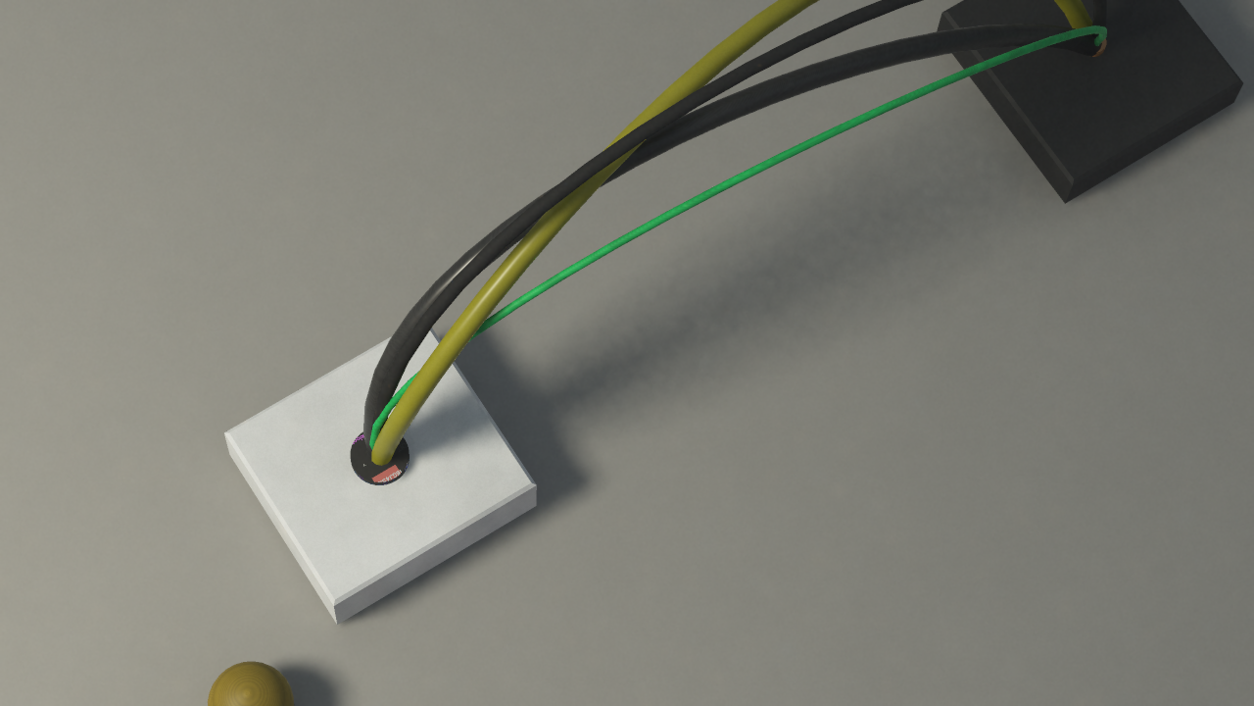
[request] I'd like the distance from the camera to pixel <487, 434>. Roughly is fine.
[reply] about 157 cm
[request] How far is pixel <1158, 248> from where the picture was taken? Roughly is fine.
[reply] about 166 cm
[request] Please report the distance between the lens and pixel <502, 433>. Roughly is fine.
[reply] about 157 cm
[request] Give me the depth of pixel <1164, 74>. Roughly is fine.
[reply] about 167 cm
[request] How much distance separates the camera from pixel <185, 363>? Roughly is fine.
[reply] about 161 cm
